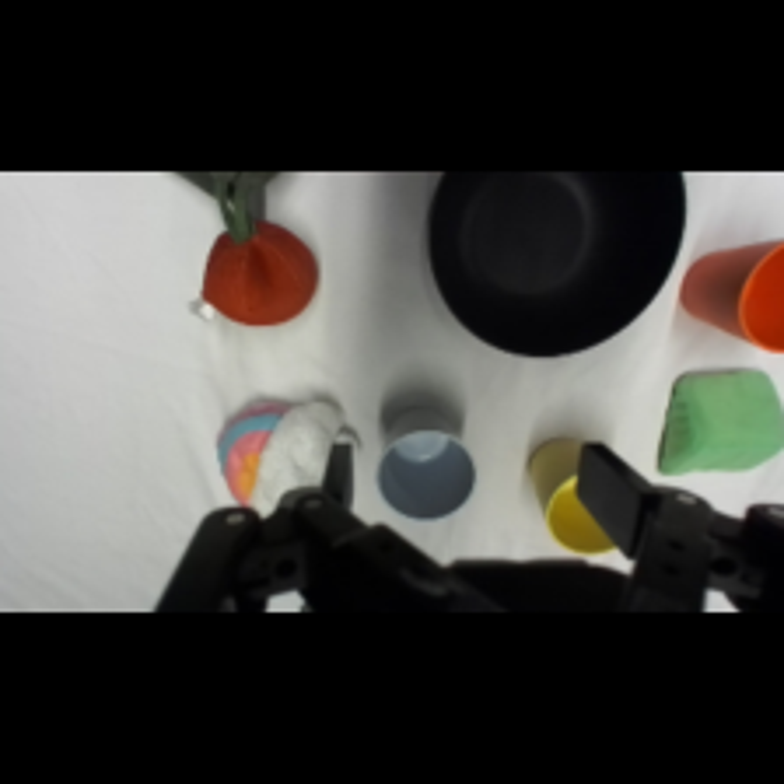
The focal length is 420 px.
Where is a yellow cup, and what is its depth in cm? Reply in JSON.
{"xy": [554, 470], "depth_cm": 35.4}
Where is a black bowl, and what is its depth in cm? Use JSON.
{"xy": [533, 264], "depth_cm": 35.8}
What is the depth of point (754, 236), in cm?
35.2
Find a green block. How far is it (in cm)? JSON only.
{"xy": [733, 421], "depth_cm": 35.8}
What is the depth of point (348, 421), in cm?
40.8
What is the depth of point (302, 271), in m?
0.34
